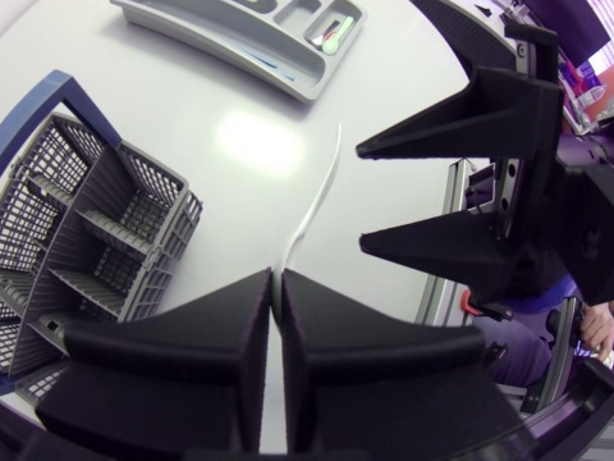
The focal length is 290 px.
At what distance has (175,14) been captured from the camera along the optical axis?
12.98 inches

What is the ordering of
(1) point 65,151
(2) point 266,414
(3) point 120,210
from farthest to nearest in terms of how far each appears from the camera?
(2) point 266,414 > (3) point 120,210 > (1) point 65,151

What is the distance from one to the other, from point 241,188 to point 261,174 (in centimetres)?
3.0

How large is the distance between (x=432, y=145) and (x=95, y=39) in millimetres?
486

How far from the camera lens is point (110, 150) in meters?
0.17

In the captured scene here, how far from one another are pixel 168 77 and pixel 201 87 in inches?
2.00

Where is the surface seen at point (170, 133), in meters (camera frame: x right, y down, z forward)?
(-0.160, -0.114, 0.303)

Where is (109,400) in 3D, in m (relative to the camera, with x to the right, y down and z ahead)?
(-0.030, 0.028, 0.032)

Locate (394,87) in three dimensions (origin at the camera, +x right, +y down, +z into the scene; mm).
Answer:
(155, -238, 436)

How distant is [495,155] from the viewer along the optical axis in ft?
0.30

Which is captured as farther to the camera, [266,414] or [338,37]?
[338,37]

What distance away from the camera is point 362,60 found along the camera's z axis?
0.43 m

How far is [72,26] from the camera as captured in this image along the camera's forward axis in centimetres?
26.9

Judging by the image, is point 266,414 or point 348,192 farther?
point 348,192

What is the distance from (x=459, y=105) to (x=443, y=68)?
53.4cm

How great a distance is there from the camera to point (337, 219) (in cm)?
35.1

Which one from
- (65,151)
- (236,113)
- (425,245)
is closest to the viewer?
(425,245)

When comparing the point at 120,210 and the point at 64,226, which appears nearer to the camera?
the point at 64,226

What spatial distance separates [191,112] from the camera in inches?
12.40

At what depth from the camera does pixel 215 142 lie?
1.046ft

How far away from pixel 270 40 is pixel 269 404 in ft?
1.56

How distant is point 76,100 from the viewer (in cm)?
10.4

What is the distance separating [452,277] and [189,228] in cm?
20.4
